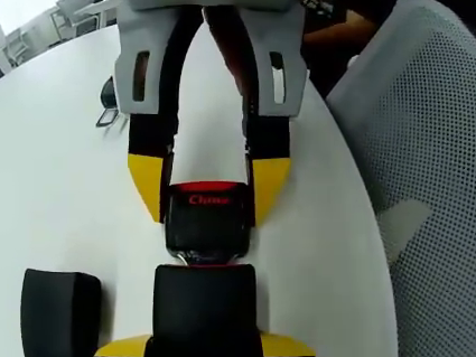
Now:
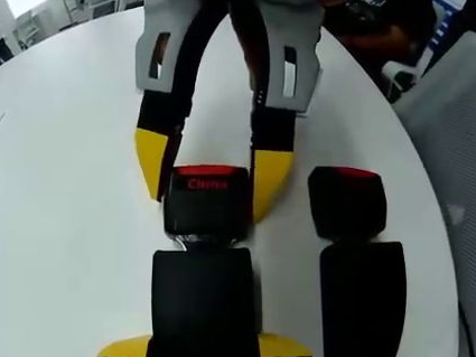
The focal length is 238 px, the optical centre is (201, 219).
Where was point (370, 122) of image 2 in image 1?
hidden
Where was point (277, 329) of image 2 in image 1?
hidden
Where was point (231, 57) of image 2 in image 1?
hidden
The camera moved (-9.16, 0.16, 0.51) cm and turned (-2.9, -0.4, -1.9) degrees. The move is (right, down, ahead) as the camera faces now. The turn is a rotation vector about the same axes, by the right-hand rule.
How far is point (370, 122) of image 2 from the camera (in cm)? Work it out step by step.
Same point in image 1: hidden, so can't triangulate
Depth by eye ≈ 18.6 cm
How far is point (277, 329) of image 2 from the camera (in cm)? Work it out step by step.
Same point in image 1: hidden, so can't triangulate
Depth by eye ≈ 12.5 cm
